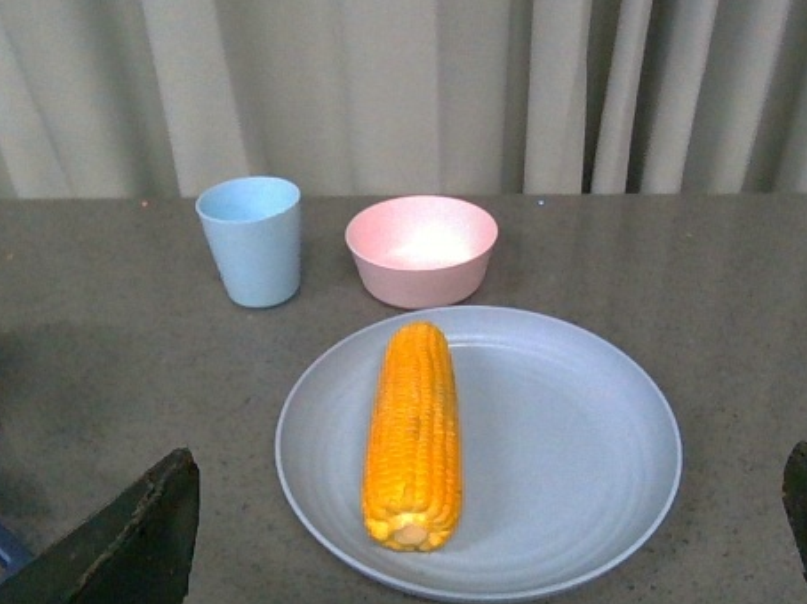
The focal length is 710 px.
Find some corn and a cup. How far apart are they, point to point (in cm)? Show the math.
Corn: pixel (413, 468), depth: about 34.6 cm
Cup: pixel (235, 205), depth: about 54.5 cm
Difference across the image: about 21.2 cm
Depth difference = 54.5 - 34.6 = 19.9 cm
Total distance = sqrt(difference across the image^2 + depth difference^2) = sqrt(21.2^2 + 19.9^2) = 29.1 cm
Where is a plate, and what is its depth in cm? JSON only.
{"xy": [569, 432], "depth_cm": 42.1}
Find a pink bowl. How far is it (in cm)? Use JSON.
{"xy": [420, 246], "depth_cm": 59.9}
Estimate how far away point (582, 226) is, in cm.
65.1
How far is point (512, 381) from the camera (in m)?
0.459
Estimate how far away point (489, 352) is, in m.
0.479
